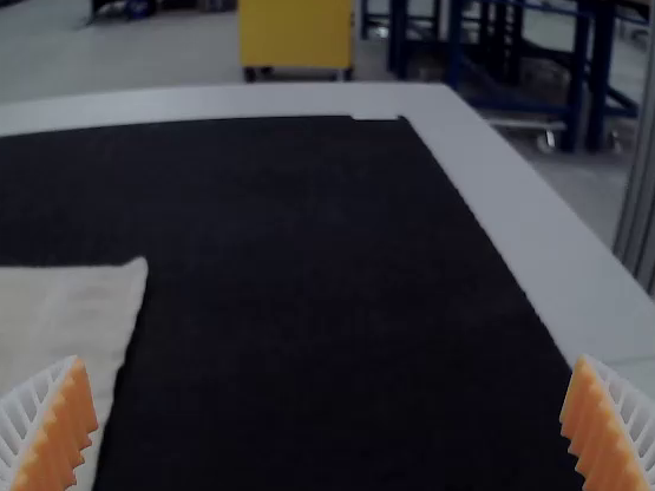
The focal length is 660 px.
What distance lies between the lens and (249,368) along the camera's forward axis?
0.41 meters

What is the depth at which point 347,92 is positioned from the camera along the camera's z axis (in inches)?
41.77

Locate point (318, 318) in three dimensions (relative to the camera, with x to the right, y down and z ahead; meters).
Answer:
(-0.007, 0.052, 0.469)

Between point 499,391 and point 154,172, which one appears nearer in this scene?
point 499,391

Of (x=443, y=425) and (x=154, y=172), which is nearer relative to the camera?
(x=443, y=425)

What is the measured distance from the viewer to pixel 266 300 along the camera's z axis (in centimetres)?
48.9

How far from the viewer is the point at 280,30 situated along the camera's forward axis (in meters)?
3.84

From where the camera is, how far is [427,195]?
2.210 ft

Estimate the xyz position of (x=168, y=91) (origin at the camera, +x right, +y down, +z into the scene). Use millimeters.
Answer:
(-273, -268, 1066)

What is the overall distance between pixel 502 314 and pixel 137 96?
2.581 ft

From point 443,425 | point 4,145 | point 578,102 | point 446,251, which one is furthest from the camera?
point 578,102

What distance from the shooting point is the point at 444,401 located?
1.280ft

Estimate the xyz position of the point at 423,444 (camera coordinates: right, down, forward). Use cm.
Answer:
(5.5, 11.4, 35.7)

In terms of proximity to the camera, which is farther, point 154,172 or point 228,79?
point 228,79

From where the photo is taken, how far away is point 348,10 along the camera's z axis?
12.241ft

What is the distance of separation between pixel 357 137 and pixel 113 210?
344mm

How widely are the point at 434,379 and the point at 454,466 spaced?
0.08m

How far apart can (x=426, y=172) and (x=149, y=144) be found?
1.152 ft

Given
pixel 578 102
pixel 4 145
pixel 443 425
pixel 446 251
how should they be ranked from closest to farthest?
pixel 443 425
pixel 446 251
pixel 4 145
pixel 578 102

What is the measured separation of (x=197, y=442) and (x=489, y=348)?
21.1 centimetres

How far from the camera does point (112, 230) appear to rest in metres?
0.58

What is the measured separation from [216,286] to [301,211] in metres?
0.15

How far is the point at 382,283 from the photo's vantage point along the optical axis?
20.20 inches
